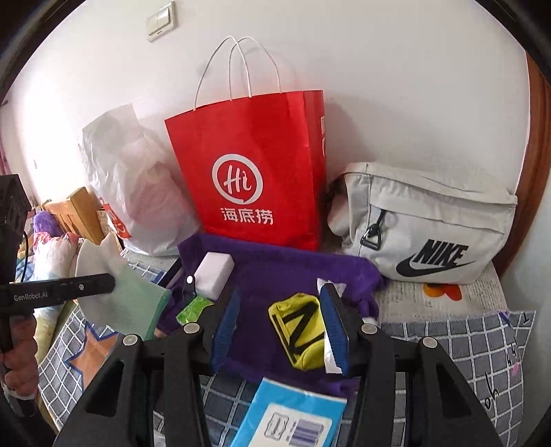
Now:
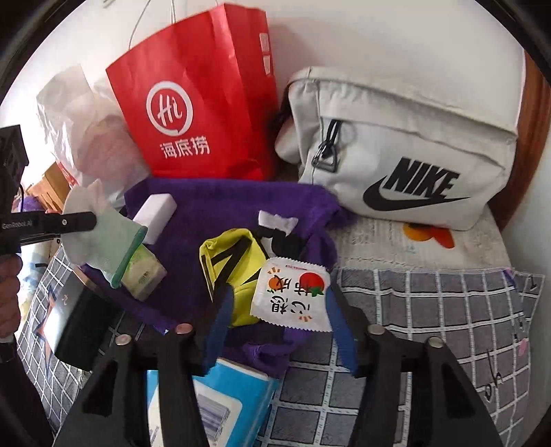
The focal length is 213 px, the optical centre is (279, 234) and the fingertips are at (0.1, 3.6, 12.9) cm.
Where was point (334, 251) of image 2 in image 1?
[377, 310]
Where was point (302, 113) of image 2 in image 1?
[355, 200]
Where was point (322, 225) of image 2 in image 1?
[369, 292]
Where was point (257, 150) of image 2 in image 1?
[315, 224]
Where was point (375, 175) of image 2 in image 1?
[408, 253]
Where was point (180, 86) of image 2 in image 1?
[252, 162]
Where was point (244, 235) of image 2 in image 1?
[312, 300]
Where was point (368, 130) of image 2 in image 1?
[406, 218]
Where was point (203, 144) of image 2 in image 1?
[267, 216]
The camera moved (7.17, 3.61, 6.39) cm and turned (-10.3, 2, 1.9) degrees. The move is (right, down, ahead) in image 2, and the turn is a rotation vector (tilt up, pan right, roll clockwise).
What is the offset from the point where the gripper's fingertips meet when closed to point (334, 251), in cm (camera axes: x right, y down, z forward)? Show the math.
In image 1: (377, 310)
Lens distortion: too large to triangulate
Estimated depth ≈ 20.9 cm
Right of the camera = (x - centre x) · depth / focal length = (334 - 279) · 20.9 / 213 = 5.4 cm
Down from the camera = (y - centre y) · depth / focal length = (251 - 234) · 20.9 / 213 = 1.7 cm
Offset = (right, down, depth) - fingertips = (5.4, 1.7, 20.9) - (0.1, 3.6, 12.9) = (5.3, -1.9, 8.0) cm
Would closing now pinch that exact spot? no
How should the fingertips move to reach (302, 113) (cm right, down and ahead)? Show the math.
In image 1: (355, 200)
Lens distortion: too large to triangulate
Estimated depth ≈ 21.7 cm
Right of the camera ≈ 2.6 cm
Down from the camera ≈ -14.0 cm
Offset = (right, down, depth) - fingertips = (2.6, -14.0, 21.7) - (0.1, 3.6, 12.9) = (2.5, -17.6, 8.8) cm
Would closing now pinch that exact spot? no
